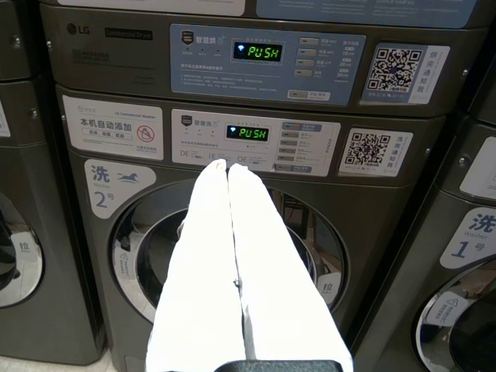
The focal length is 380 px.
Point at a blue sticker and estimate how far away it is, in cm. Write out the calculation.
Position in the image: (418, 9)
Endpoints: (257, 10), (472, 10)
Apparent size = 472 − 257 = 215 px
Physical size ≈ 28.2 cm
Depth = focal length × physical size / apparent size = 380 × 28.2 / 215 = 49.8 cm
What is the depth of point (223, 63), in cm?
57.0
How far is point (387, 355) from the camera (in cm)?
91.4
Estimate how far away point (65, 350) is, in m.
1.188
